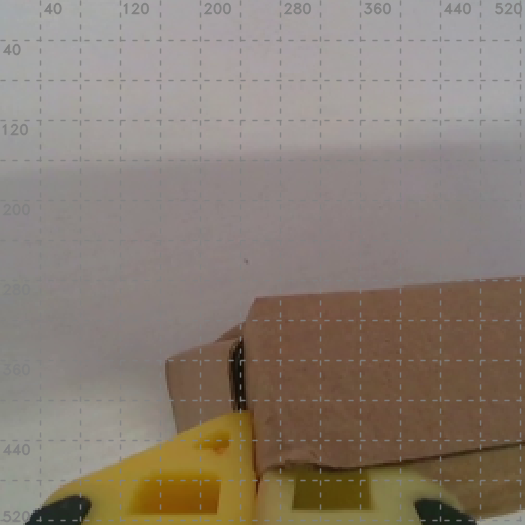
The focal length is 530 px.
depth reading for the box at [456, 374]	9.1 centimetres
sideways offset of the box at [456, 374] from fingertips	right 3.4 centimetres
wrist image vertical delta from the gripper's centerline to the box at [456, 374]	up 1.2 centimetres
